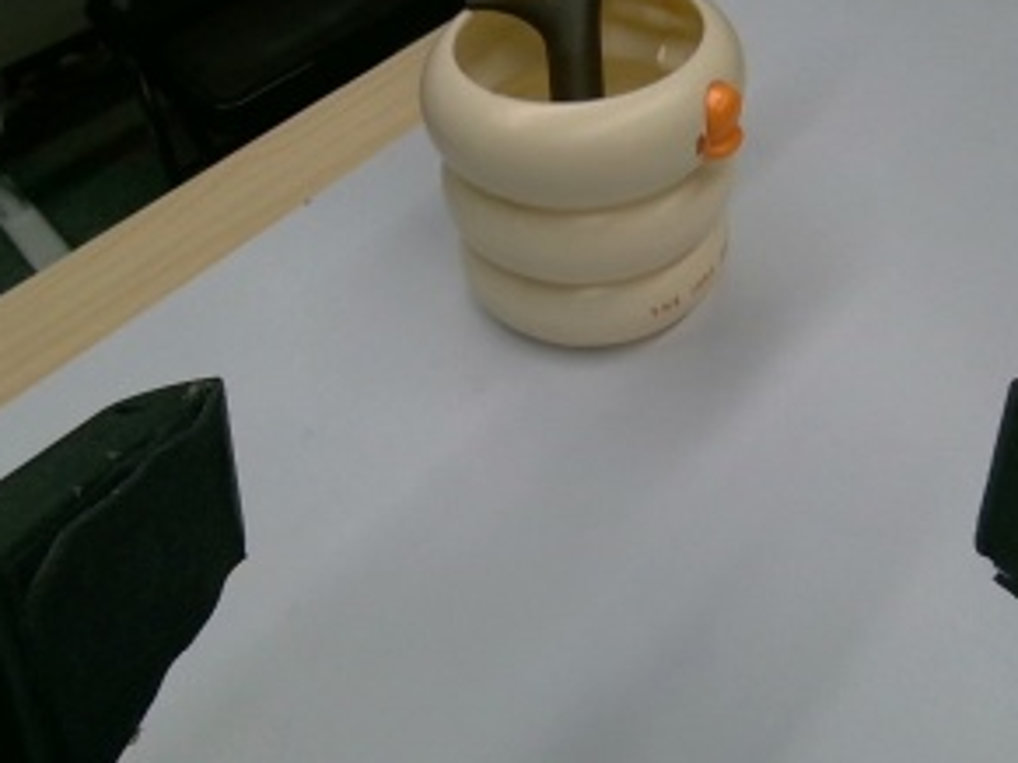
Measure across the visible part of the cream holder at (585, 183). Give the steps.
Physical size ≈ 9.5 cm
Edges: (445, 199), (740, 137)
Size in pixels = √((740 - 445)² + (199 - 137)²) = 301 px
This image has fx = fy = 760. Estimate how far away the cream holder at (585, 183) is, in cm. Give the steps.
Depth = focal length × physical size / size in pixels = 760 × 9.5 / 301 = 24.0 cm
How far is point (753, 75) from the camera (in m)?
0.383
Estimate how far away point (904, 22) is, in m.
0.401
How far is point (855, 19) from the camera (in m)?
0.407
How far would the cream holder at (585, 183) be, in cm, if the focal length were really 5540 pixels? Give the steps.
Depth = focal length × physical size / size in pixels = 5540 × 9.5 / 301 = 174.9 cm
